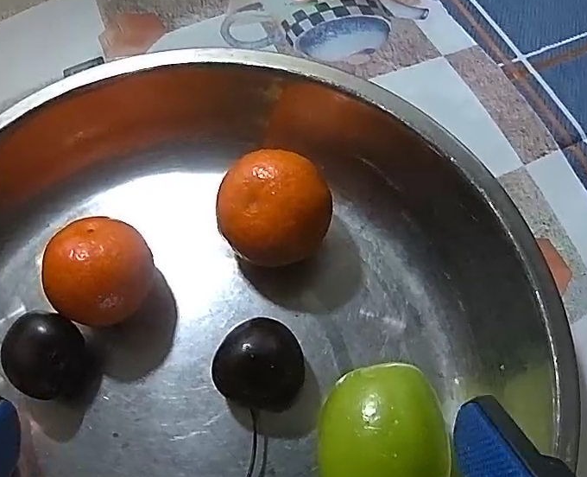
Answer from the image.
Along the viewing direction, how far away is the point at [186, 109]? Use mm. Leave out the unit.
187

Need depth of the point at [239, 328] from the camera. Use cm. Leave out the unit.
15.4

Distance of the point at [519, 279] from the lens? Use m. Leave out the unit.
0.147

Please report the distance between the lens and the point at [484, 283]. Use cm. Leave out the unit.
15.8

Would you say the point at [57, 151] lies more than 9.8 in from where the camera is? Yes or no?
no

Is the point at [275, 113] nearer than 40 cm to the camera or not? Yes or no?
yes

